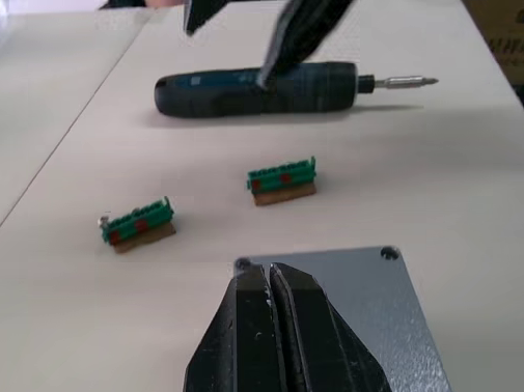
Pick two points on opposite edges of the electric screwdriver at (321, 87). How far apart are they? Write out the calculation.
Actual size ≈ 24.2 cm
Endpoints: (154, 96), (437, 81)
Apparent size = √((437 - 154)² + (96 - 81)²) = 283 px
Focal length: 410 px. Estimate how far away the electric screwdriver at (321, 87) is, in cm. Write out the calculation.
Distance = focal length × actual size / apparent size = 410 × 24.2 / 283 = 35.1 cm
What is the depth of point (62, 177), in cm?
33.3
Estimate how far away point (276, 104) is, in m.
0.342
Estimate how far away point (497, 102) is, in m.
0.336
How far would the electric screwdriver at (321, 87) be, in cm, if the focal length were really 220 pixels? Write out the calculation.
Distance = focal length × actual size / apparent size = 220 × 24.2 / 283 = 18.8 cm
